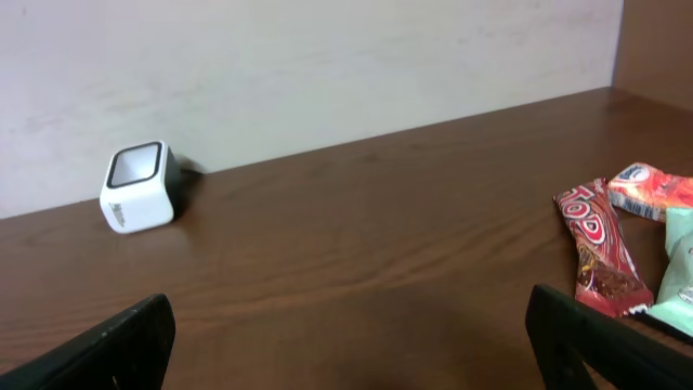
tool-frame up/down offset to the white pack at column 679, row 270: 7.9 cm down
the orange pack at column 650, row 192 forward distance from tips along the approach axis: 23.1 cm
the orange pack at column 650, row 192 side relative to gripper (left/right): right
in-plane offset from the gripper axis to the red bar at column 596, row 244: 20.7 cm right, then 8.6 cm down
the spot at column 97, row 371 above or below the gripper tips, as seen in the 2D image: below
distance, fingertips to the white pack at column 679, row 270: 27.9 cm
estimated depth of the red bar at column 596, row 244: 28.7 cm
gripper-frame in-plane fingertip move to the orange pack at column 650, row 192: 28.9 cm right, then 6.5 cm down
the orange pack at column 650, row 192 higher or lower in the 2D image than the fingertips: higher
